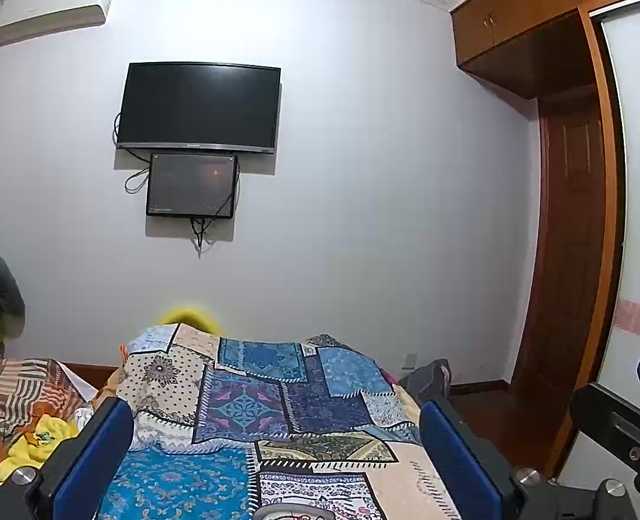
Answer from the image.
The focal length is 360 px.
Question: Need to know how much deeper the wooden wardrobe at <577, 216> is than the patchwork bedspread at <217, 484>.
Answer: approximately 126cm

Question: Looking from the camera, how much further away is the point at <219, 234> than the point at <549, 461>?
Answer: approximately 56cm

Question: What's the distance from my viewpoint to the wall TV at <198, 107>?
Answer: approximately 145cm

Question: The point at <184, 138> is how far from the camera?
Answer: approximately 145cm

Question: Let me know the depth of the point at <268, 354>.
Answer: approximately 105cm

